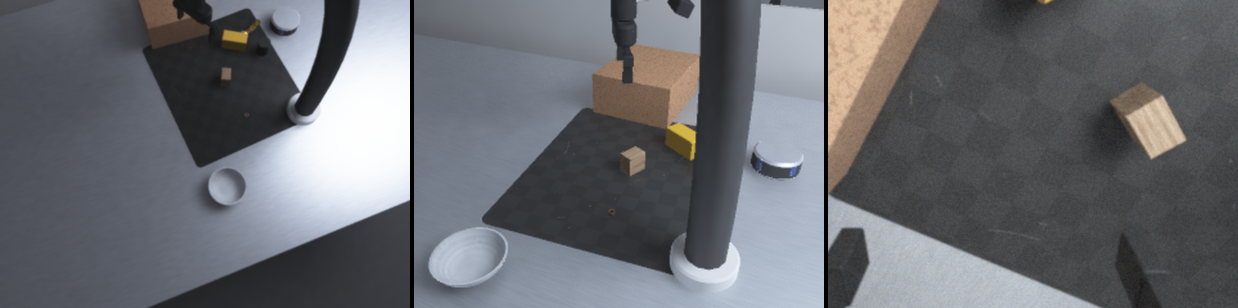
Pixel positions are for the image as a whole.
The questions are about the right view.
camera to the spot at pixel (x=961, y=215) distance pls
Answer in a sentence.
From the viewpoint of this photo, the spot at pixel (x=961, y=215) is 29.5cm away.
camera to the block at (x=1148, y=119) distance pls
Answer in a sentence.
From the viewpoint of this photo, the block at (x=1148, y=119) is 23.0cm away.
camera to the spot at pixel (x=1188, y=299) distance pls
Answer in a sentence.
From the viewpoint of this photo, the spot at pixel (x=1188, y=299) is 35.1cm away.
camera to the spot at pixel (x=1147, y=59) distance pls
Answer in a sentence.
From the viewpoint of this photo, the spot at pixel (x=1147, y=59) is 25.0cm away.
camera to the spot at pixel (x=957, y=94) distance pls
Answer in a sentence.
From the viewpoint of this photo, the spot at pixel (x=957, y=94) is 24.9cm away.
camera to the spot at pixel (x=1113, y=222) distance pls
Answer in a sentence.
From the viewpoint of this photo, the spot at pixel (x=1113, y=222) is 30.8cm away.
